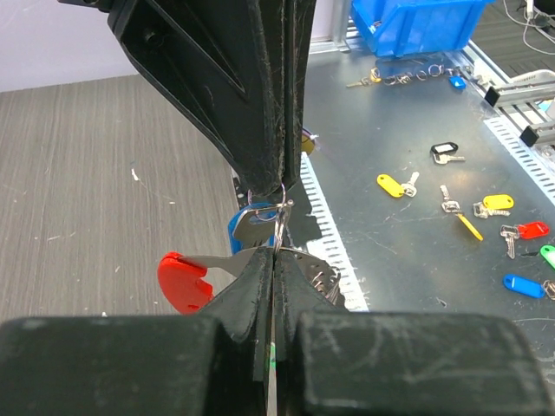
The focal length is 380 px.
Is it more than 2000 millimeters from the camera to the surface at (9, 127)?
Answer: no
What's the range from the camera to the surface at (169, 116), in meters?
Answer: Looks like 0.683 meters.
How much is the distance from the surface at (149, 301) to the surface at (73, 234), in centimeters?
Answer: About 16.3 centimeters, straight-line.
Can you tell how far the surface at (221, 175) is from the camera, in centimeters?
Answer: 59.8 centimeters, roughly.
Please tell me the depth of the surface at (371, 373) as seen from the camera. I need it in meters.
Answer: It's roughly 0.031 meters from the lens.
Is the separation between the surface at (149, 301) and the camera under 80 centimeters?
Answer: yes
